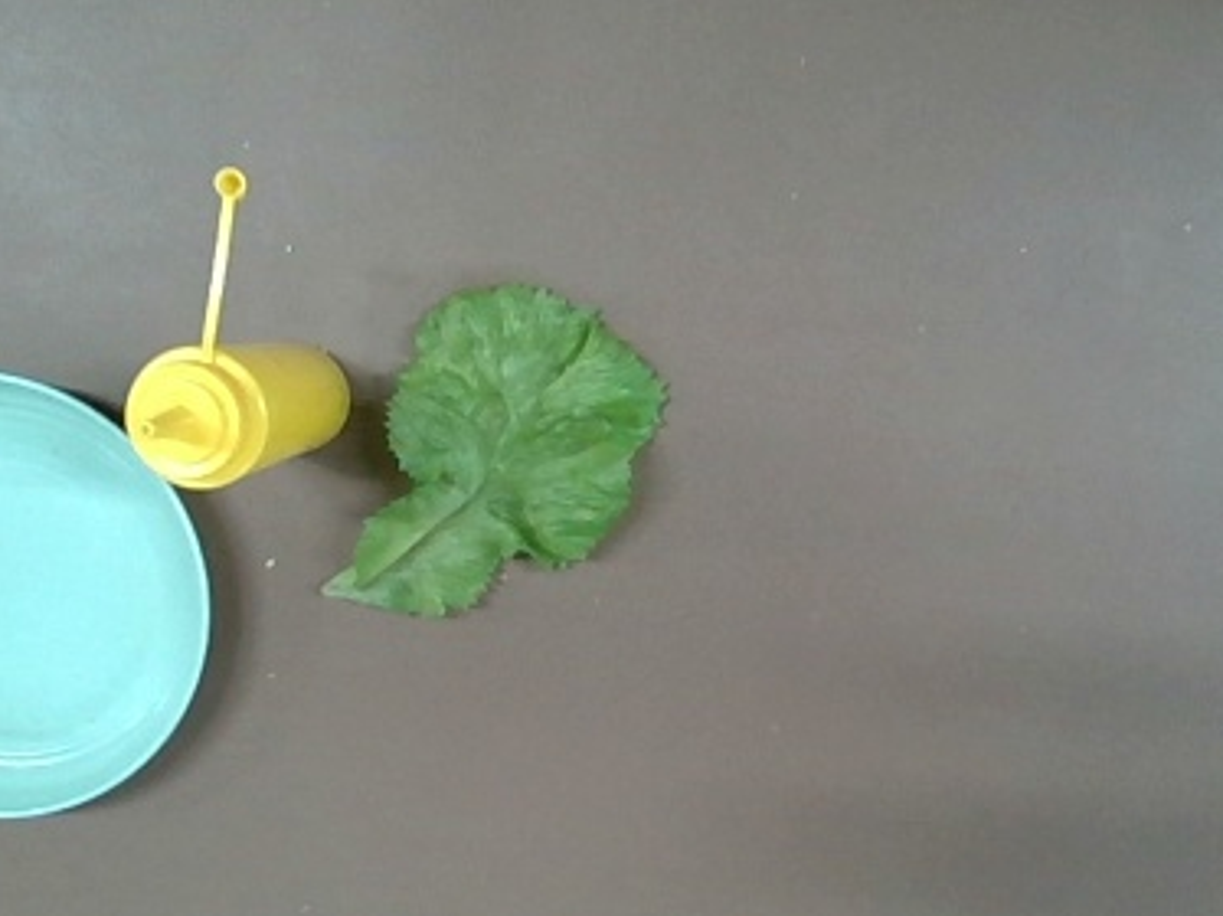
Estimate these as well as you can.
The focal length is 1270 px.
To grasp the leaf seen at x=521, y=417, the gripper must open about 106 millimetres.
Measured point to point, the yellow squeeze bottle seen at x=214, y=413 and the leaf seen at x=521, y=417 are 163 millimetres apart.
The distance from the camera to the yellow squeeze bottle seen at x=214, y=413 is 410 millimetres.
